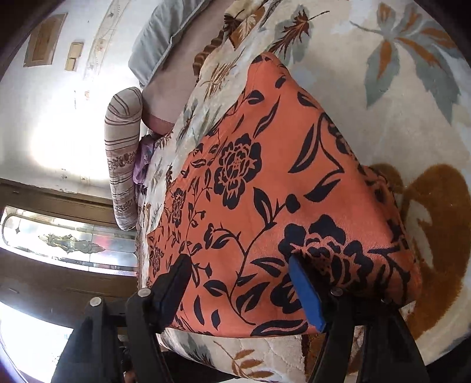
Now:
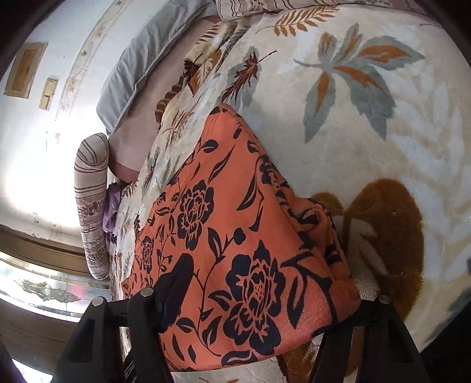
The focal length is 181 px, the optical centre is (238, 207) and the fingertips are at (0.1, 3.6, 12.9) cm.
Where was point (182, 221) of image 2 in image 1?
[220, 176]
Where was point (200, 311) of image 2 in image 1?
[237, 275]
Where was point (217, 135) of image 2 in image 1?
[262, 85]
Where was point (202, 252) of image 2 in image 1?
[246, 214]
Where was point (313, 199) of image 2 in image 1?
[375, 170]
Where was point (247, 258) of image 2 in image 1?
[302, 230]
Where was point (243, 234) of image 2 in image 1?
[297, 202]
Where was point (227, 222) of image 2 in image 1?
[278, 185]
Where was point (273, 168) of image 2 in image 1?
[338, 131]
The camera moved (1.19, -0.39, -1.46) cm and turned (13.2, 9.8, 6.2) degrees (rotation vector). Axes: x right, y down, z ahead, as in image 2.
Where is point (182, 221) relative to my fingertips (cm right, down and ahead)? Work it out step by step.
Match in image 1: (220, 176)
Lens distortion: small
Corrected for the turn = (220, 176) rotated by (-13.2, -9.8, -6.2) degrees = (187, 222)
Shift in x = 187 − 182 = 5 px, too small to triangulate
Estimated depth ≈ 20.9 cm
Right of the camera ≈ -6.7 cm
Down from the camera ≈ 1.7 cm
From the fingertips = (right, down, depth) − fingertips = (-6.7, 1.7, 20.9) − (0.1, 3.6, 12.9) = (-6.8, -1.9, 8.0) cm
Between the fingers? no
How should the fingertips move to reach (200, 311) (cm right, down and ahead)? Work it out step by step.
Match in image 1: (237, 275)
Lens distortion: too large to triangulate
Estimated depth ≈ 13.7 cm
Right of the camera ≈ -3.4 cm
Down from the camera ≈ 9.0 cm
From the fingertips = (right, down, depth) − fingertips = (-3.4, 9.0, 13.7) − (0.1, 3.6, 12.9) = (-3.5, 5.4, 0.8) cm
Between the fingers? no
